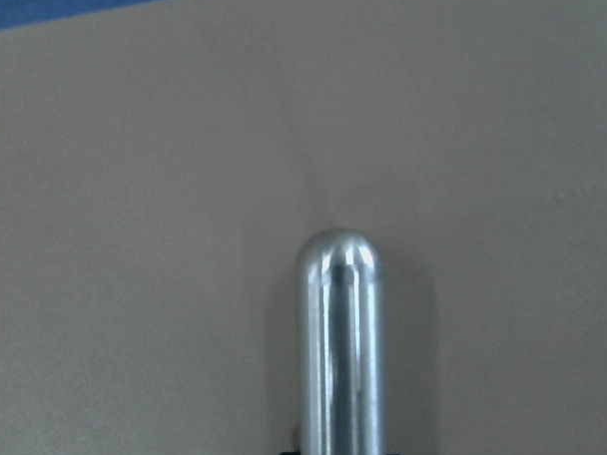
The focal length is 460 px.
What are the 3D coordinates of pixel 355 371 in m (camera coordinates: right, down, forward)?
(0.015, 0.043, 0.137)

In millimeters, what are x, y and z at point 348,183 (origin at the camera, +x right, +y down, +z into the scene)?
(14, -14, 142)

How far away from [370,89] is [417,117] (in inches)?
0.65

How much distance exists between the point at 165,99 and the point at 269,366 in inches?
3.49

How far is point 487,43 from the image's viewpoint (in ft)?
0.45

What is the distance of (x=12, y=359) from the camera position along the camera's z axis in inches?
5.83

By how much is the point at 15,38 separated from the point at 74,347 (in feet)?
0.31

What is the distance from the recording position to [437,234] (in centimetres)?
14.6

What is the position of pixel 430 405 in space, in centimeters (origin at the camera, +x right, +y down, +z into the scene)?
(4.3, 6.0, 15.4)

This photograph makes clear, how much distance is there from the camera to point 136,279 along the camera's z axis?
145mm

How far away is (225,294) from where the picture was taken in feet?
0.48

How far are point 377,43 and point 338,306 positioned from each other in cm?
7.8

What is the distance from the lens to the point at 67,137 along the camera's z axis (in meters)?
0.14

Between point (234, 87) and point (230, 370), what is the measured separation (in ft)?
0.29

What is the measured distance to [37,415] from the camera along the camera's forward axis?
15.1 cm

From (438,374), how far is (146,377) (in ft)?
0.31

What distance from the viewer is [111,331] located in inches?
5.80

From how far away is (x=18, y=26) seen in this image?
0.436 feet
